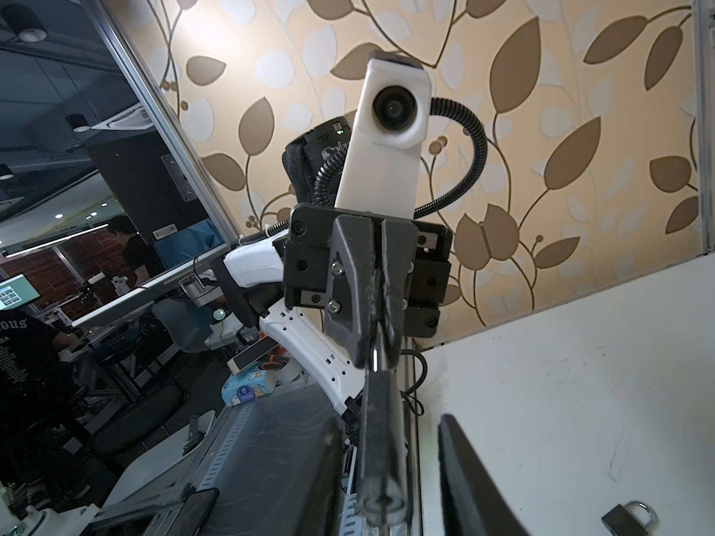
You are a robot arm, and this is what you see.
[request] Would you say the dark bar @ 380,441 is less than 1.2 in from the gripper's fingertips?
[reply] yep
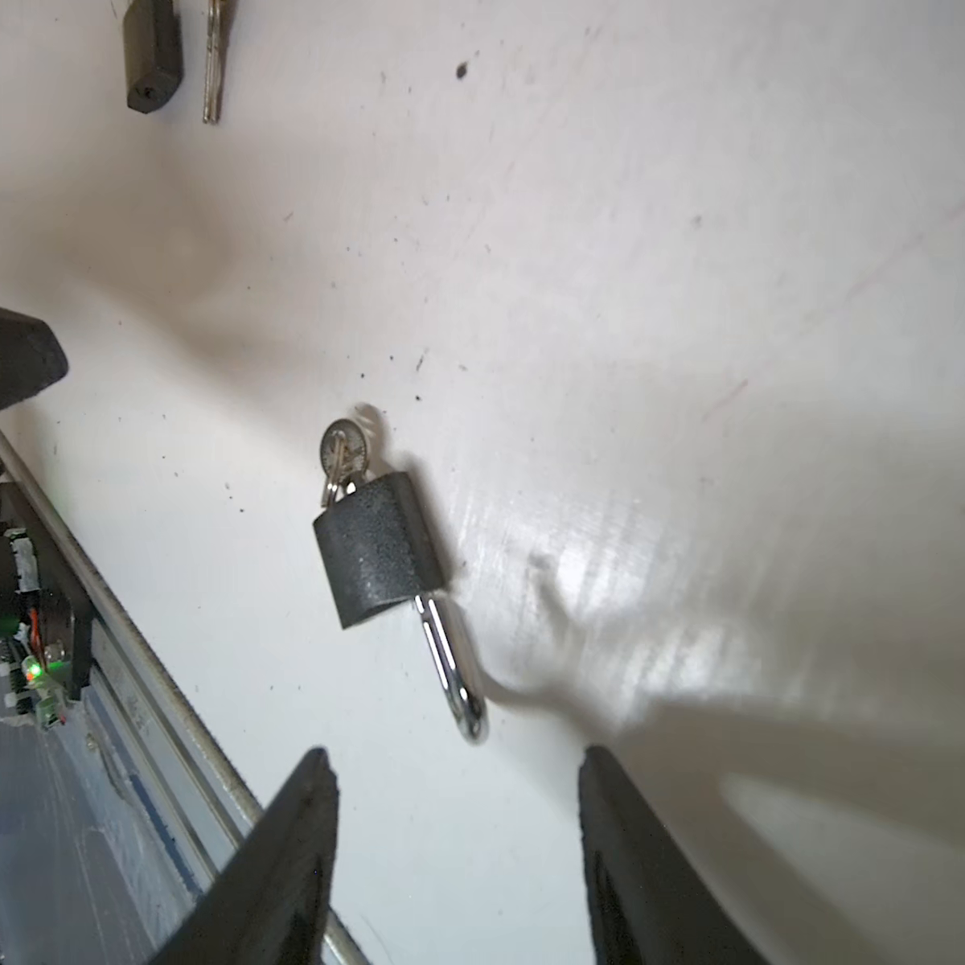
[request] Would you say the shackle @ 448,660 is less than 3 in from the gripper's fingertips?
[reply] yep
